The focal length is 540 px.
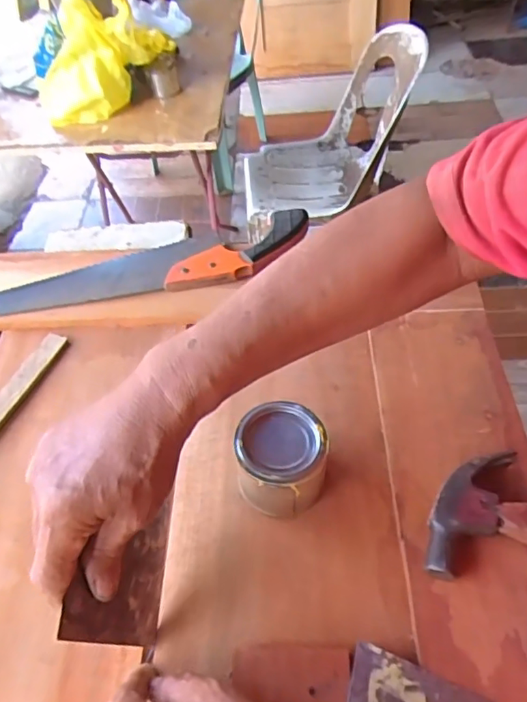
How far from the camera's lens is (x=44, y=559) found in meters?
0.315

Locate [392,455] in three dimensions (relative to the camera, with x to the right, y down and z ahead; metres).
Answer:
(0.110, 0.089, 0.458)

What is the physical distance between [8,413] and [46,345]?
0.264 ft

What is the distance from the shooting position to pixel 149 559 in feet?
1.310

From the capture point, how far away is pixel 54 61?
3.620 feet

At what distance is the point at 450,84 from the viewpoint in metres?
2.350

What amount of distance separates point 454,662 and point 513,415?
206 mm

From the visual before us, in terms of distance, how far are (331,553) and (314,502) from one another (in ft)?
0.136

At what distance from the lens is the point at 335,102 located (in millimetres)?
2583

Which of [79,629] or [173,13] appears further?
[173,13]

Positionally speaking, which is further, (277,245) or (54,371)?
(277,245)

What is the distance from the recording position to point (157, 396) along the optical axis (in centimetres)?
32.6

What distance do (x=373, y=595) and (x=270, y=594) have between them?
3.00 inches

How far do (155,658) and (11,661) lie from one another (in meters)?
0.104

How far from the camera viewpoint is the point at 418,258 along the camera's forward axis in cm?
35.4

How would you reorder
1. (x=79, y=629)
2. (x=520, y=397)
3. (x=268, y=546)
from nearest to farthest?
(x=79, y=629)
(x=268, y=546)
(x=520, y=397)

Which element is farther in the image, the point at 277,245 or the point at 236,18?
the point at 236,18

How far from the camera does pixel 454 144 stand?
7.498ft

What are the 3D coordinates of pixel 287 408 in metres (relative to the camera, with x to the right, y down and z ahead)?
(0.020, 0.046, 0.435)

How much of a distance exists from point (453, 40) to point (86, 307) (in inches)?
100.13

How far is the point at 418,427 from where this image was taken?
0.475 meters

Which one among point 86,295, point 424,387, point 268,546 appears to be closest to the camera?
point 268,546

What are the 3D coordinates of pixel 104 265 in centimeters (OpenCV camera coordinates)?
(-18.1, -9.7, 61.2)
